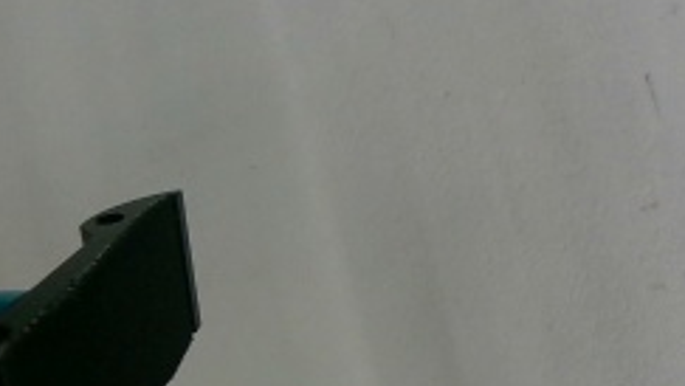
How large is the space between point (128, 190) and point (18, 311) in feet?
0.50

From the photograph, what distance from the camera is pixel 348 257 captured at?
20.9 cm

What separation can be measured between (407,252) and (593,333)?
6.9 cm

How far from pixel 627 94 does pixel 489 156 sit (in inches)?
2.12

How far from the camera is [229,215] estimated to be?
8.39 inches

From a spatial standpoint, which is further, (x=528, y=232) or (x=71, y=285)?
(x=528, y=232)

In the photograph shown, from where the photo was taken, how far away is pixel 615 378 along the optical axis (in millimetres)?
198

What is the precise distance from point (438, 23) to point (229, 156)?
0.09m

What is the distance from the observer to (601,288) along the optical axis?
0.20m

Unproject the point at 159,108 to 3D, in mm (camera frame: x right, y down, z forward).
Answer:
(-62, -29, 217)

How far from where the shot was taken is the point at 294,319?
0.686ft

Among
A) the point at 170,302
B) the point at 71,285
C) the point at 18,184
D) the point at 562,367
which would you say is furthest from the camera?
the point at 18,184

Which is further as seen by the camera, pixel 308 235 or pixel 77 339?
pixel 308 235

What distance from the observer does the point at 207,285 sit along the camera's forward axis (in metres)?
0.21

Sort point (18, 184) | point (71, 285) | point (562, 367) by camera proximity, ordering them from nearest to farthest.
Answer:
point (71, 285)
point (562, 367)
point (18, 184)

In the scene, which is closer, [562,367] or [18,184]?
[562,367]

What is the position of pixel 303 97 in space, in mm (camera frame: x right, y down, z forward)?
(-13, -33, 213)

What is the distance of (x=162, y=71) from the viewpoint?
218 millimetres

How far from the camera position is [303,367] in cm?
20.8

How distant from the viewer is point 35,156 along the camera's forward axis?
0.22 meters

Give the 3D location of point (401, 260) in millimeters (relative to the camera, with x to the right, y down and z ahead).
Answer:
(20, 23, 207)

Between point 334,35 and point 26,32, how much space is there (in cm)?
10.6

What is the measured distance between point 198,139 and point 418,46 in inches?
3.22
